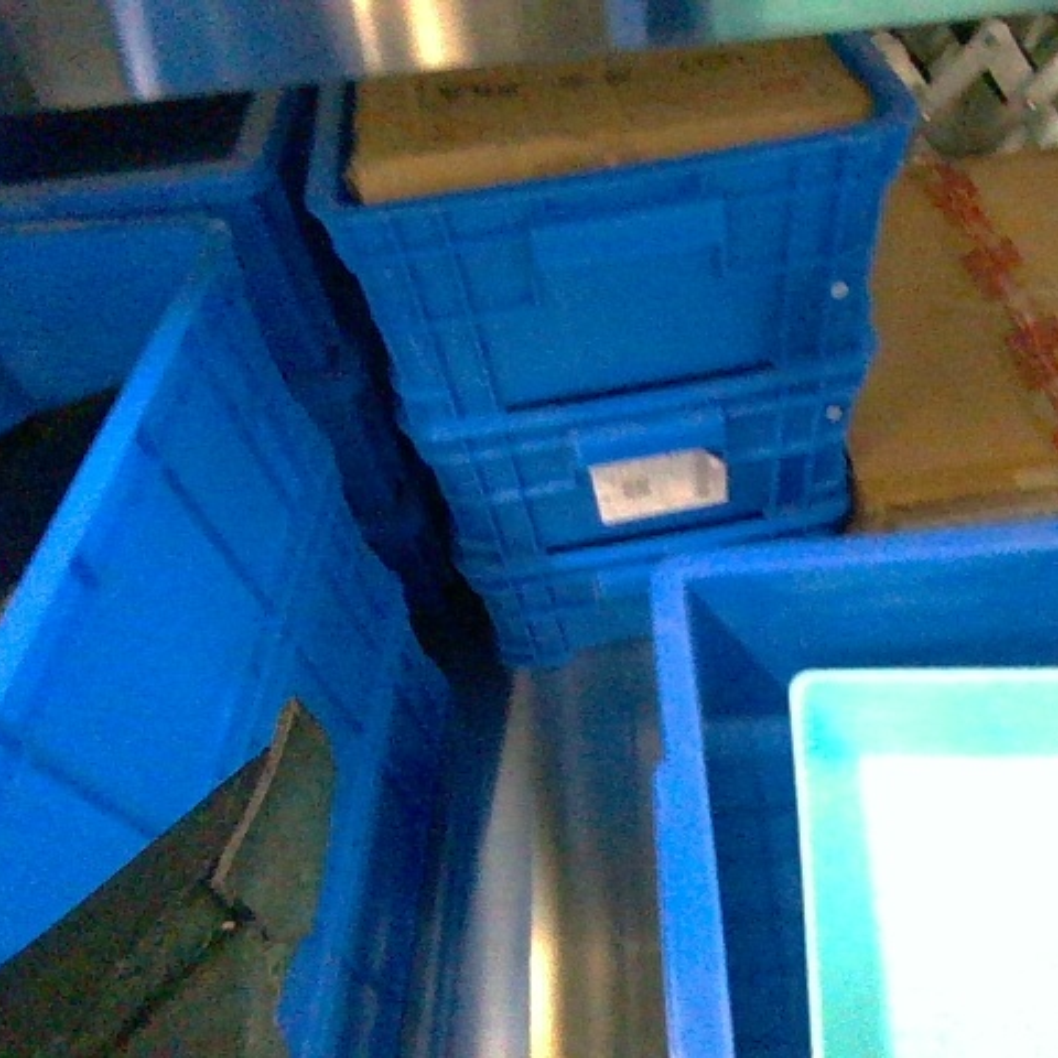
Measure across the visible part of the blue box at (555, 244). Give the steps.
Actual size ≈ 29.6 cm
Edges: (348, 265), (877, 212)
Size in the image = √((877 - 348)² + (265 - 212)²) = 532 px
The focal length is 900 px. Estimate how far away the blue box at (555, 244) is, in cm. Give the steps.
Depth = focal length × actual size / size in the image = 900 × 29.6 / 532 = 50.1 cm
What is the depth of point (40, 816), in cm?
31.3
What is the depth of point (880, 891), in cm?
51.8
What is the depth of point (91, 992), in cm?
6.4
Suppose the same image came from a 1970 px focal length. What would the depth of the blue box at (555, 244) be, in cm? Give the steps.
Depth = focal length × actual size / size in the image = 1970 × 29.6 / 532 = 109.6 cm
